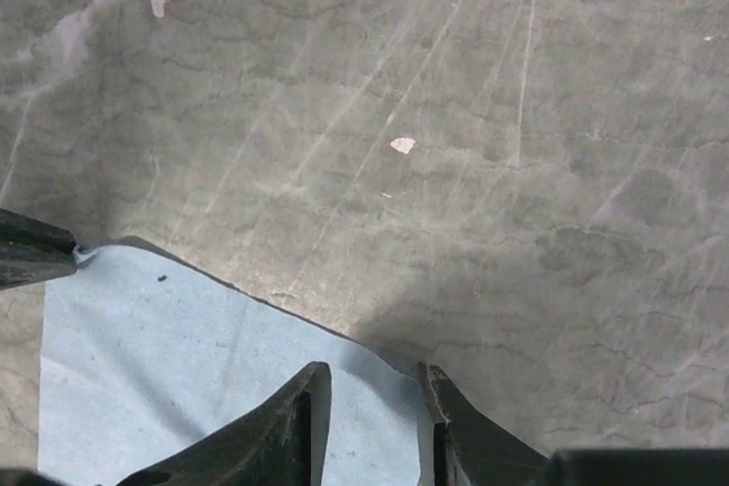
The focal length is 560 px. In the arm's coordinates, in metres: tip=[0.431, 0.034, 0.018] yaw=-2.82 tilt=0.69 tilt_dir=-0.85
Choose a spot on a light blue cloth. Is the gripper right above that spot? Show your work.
Light blue cloth: pixel (169, 353)
Spot straight below the gripper: (382, 367)
Error right in the image ≈ -0.071 m
Error up in the image ≈ -0.003 m
Image right, in the arm's axes = (cos(yaw), sin(yaw)) = (cos(-2.82), sin(-2.82)) = (-0.949, -0.316)
Image up, in the arm's axes = (-sin(yaw), cos(yaw)) = (0.316, -0.949)
Move = error right × image right + error up × image up = -0.071 × (-0.949, -0.316) + (-0.003) × (0.316, -0.949) = (0.066, 0.025) m
Goal = tip + move = (0.431, 0.034) + (0.066, 0.025) = (0.497, 0.059) m
Length of the move = √(0.066² + 0.025²) = 0.071 m
Lined up (within 0.02 m)? 0.071 ≥ 0.02, so no
